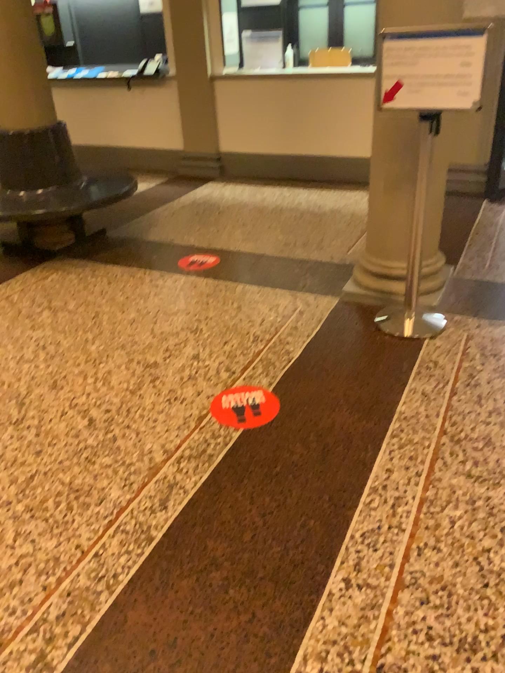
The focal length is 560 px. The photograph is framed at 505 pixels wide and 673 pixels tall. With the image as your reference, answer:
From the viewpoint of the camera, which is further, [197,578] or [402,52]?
[402,52]

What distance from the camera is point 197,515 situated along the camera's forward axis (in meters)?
1.87

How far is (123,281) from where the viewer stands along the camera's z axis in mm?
3697

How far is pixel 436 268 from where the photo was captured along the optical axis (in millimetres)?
3127

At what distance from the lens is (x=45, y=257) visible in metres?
4.15

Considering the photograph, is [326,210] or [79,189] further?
[326,210]

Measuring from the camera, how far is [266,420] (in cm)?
232

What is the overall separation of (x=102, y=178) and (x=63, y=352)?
1.93 meters

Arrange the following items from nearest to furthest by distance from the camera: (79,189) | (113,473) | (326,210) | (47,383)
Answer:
(113,473), (47,383), (79,189), (326,210)

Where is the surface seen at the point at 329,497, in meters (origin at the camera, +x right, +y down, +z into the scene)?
(0.27, 0.58, 1.92)

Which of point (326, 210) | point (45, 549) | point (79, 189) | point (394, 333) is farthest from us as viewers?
point (326, 210)

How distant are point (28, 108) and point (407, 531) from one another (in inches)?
142

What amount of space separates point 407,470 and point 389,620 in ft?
1.97

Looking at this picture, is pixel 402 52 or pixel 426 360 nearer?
pixel 402 52

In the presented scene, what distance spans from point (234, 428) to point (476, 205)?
340 centimetres

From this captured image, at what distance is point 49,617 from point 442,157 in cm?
264

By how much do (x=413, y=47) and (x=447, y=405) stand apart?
1498 millimetres

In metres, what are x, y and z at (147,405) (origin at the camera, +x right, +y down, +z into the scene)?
(-0.46, 0.33, 2.45)

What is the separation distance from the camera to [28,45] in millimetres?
3711

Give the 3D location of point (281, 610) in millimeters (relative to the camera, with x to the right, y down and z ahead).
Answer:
(83, 779, 1547)

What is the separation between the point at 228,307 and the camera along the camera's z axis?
3.25 meters

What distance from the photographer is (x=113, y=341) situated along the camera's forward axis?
2965 millimetres

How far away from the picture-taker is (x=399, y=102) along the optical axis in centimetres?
240
